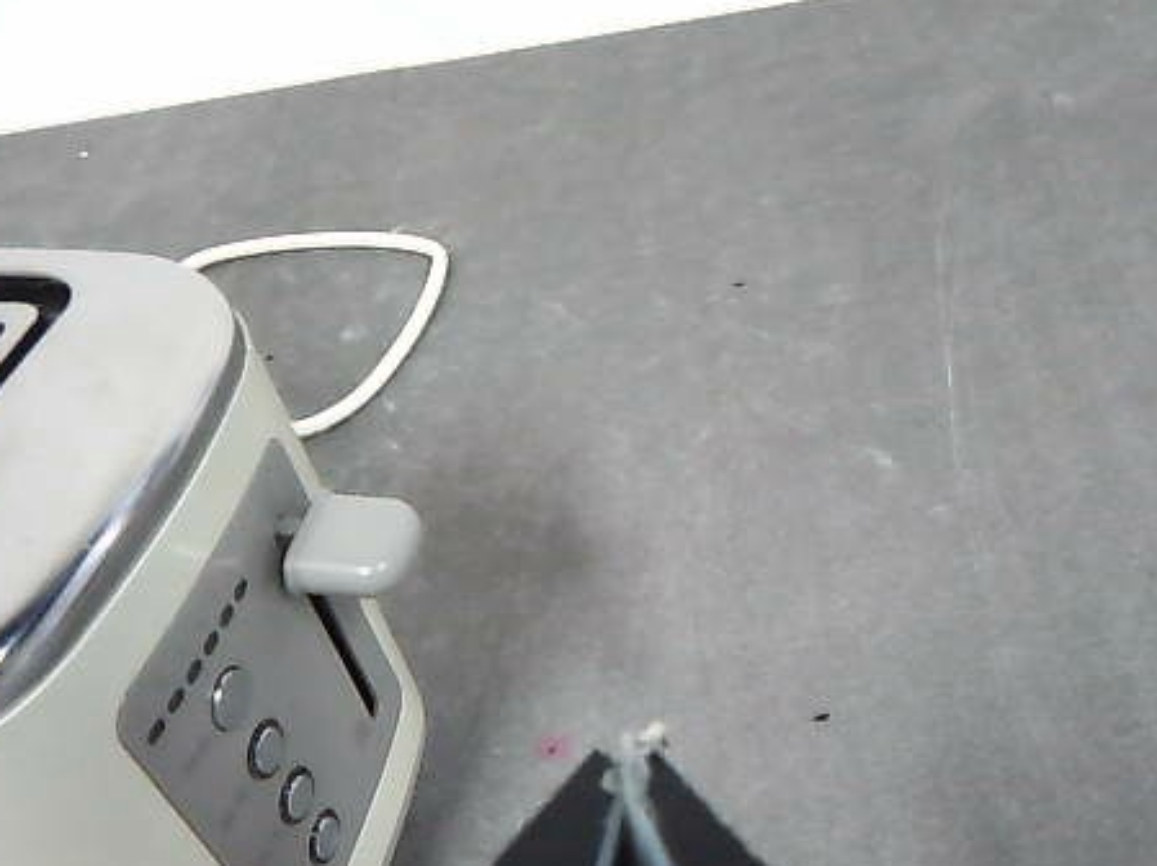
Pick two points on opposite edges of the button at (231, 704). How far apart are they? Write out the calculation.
Physical span ≈ 1.5 cm
Edge pixels: (231, 666), (231, 730)
Span in the image = 730 - 666 = 64 px
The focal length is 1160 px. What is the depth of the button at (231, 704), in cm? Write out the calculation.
Distance = focal length · physical span / span in the image = 1160 · 1.5 / 64 = 27.2 cm
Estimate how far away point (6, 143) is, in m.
0.736
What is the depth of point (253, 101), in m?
0.727
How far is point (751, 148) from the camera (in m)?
0.614
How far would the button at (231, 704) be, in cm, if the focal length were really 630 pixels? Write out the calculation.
Distance = focal length · physical span / span in the image = 630 · 1.5 / 64 = 14.8 cm
